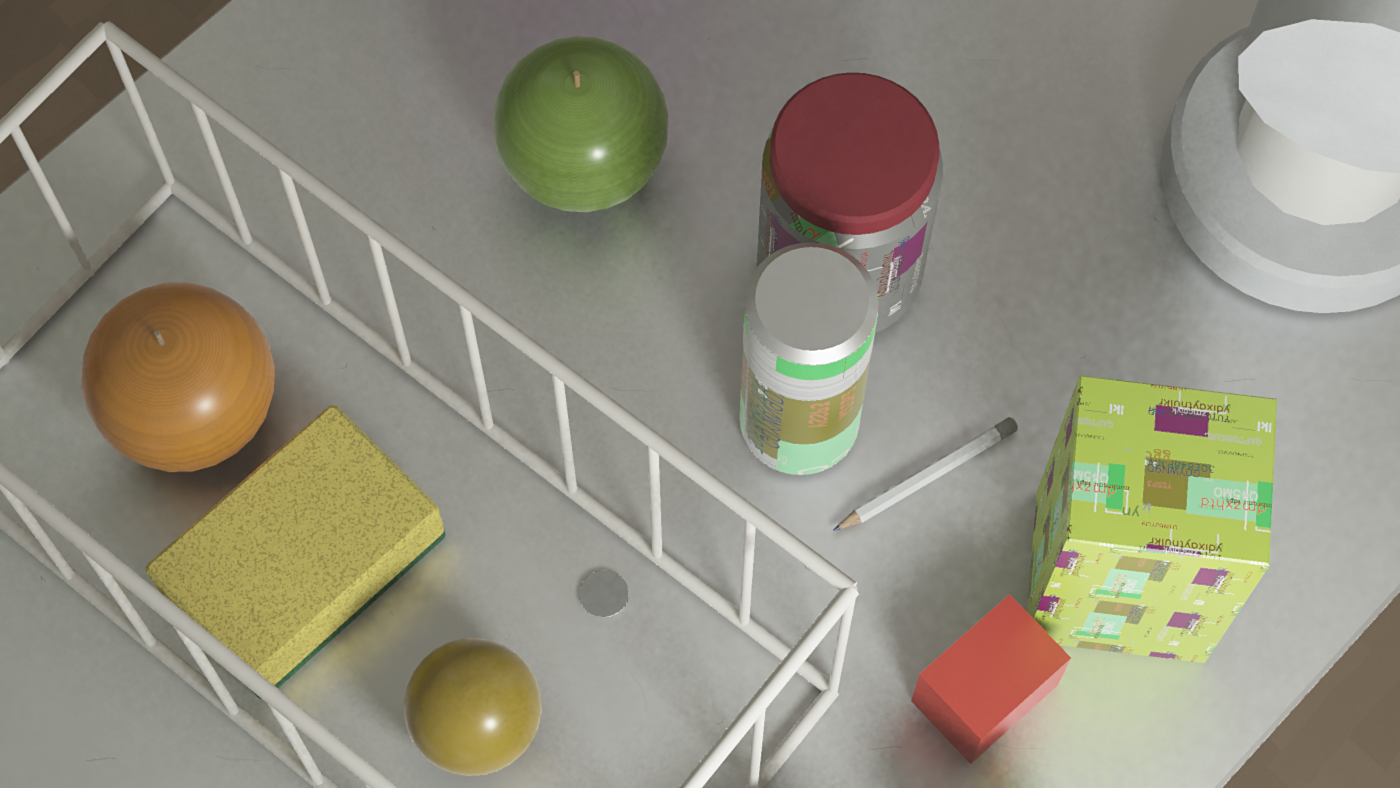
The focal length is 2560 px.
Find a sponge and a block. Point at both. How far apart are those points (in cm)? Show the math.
Sponge: pixel (299, 547), depth ≈ 107.9 cm
Block: pixel (990, 678), depth ≈ 105.0 cm
Offset in the image plane ≈ 29.2 cm
Depth offset = 107.9 − 105.0 = 2.9 cm
Straight-line distance = √(offset in the image plane² + depth offset²) = √(29.2² + 2.9²) = 29.3 cm
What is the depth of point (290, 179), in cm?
103.7
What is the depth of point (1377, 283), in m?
1.13
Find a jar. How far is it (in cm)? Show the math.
Location: (855, 181)
Edge pixels: (761, 181), (934, 215)
Size in the image = √((934 − 761)² + (215 − 181)²) = 176 px
Actual size ≈ 7.3 cm
Depth = focal length × actual size / size in the image = 2560 × 7.3 / 176 = 106.2 cm
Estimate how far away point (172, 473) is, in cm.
112.8
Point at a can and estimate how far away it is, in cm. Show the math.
Location: (806, 356)
Edge pixels: (742, 354), (869, 363)
Size in the image = √((869 − 742)² + (363 − 354)²) = 127 px
Actual size ≈ 5.2 cm
Depth = focal length × actual size / size in the image = 2560 × 5.2 / 127 = 104.8 cm
